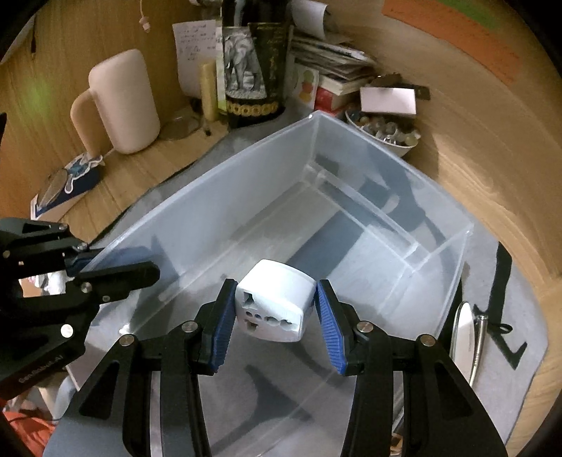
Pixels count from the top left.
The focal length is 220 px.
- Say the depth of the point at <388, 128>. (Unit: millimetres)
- Somewhere near 217 millimetres.
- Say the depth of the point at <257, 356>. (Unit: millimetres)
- Somewhere near 137 millimetres.
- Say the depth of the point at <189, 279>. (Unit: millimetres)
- Somewhere near 163 millimetres.
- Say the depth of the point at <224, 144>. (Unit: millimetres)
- Somewhere near 229 millimetres.
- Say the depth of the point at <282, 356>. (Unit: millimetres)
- Somewhere near 138 millimetres.
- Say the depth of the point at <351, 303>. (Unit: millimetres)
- Somewhere near 160 millimetres.
